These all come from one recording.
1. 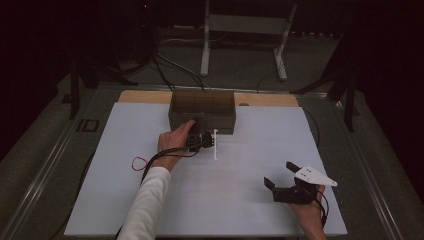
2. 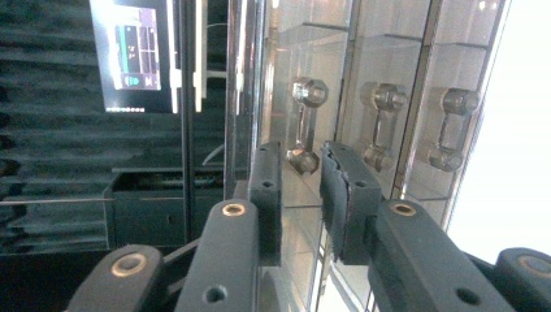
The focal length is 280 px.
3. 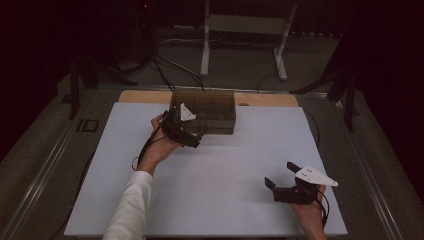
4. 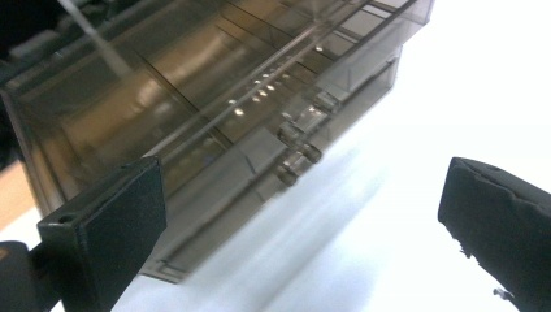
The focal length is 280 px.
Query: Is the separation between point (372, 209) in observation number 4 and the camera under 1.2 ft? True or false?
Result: true
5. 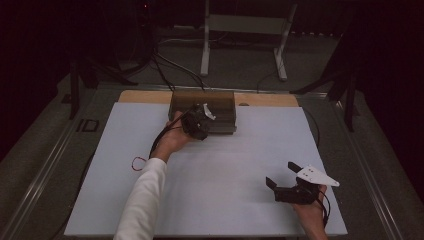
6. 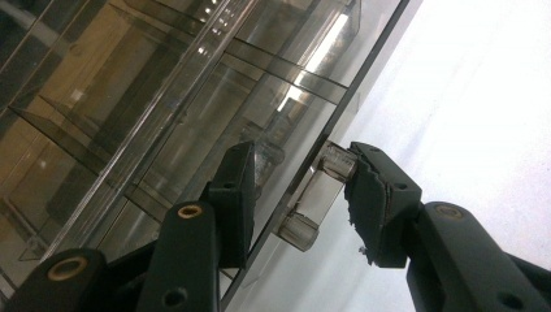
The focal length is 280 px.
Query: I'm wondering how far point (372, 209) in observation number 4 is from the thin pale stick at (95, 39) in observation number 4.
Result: Close to 0.7 ft.
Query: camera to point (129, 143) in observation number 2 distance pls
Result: Estimated at 5.8 ft.
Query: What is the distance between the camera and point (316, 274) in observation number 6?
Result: It's 0.5 ft away.
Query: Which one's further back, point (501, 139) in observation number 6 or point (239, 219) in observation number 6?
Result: Probably point (501, 139) in observation number 6.
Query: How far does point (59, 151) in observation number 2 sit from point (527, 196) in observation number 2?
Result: Roughly 7.0 ft.
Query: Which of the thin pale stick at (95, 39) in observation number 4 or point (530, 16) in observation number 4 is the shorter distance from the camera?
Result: The thin pale stick at (95, 39) in observation number 4 sits closer.
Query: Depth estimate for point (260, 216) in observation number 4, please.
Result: Roughly 0.7 ft.
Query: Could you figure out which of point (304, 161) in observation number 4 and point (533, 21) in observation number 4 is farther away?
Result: Point (533, 21) in observation number 4 sits farther back.
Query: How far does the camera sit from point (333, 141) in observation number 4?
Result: It's about 0.7 ft away.
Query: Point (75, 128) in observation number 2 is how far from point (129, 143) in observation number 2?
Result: I get 1.0 ft.
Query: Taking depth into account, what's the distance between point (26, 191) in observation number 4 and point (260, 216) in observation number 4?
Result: My estimate is 0.8 ft.
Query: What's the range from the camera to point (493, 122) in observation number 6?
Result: Roughly 0.5 ft.
